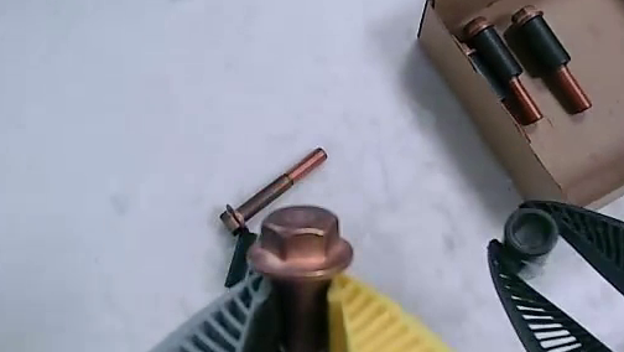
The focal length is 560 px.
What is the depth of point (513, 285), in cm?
19.9
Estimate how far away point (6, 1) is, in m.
0.379
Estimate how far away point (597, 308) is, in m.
0.321
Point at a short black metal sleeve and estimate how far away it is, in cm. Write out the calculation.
Location: (536, 34)
Edges: (526, 21), (558, 67)
Size in the image = sqrt((558 - 526)**2 + (67 - 21)**2) = 56 px
True size ~ 3.5 cm
Depth = focal length * true size / size in the image = 560 * 3.5 / 56 = 35.0 cm
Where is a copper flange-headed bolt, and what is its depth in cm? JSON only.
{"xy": [300, 250], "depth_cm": 11.7}
